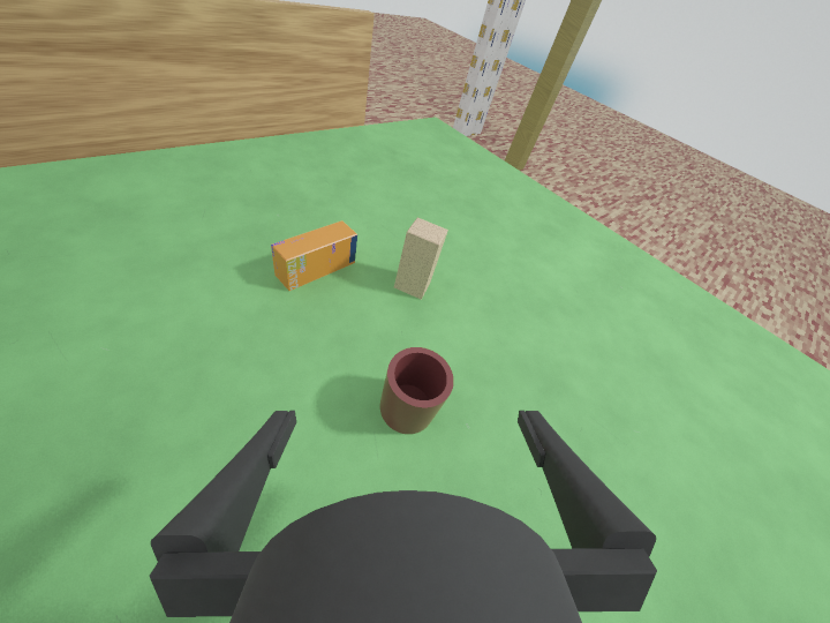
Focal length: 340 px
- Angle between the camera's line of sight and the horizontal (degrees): 48
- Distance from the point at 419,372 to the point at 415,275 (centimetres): 10.2
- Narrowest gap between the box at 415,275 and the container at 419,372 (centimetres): 9.3
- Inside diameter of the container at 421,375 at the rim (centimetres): 3.6
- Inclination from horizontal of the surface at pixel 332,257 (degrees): 90
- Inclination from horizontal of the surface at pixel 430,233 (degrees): 1
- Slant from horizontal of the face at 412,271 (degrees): 90
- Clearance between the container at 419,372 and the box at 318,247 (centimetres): 12.8
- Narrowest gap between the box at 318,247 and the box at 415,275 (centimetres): 4.9
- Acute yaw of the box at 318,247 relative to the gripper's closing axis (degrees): 43
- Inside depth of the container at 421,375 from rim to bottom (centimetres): 4.4
